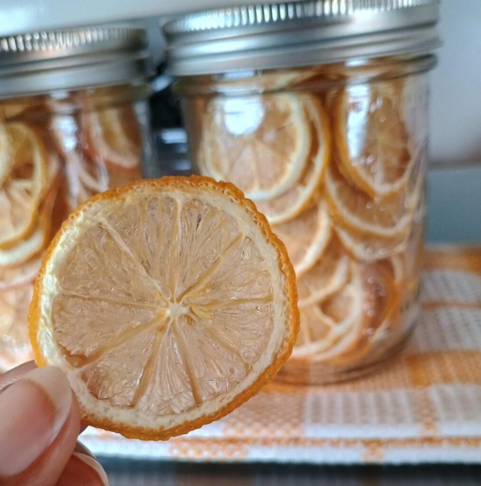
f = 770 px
**Question:** From the camera, how far is the second glass jar at (329, 194)? Report lengths in metres.
**Answer:** 0.221 m

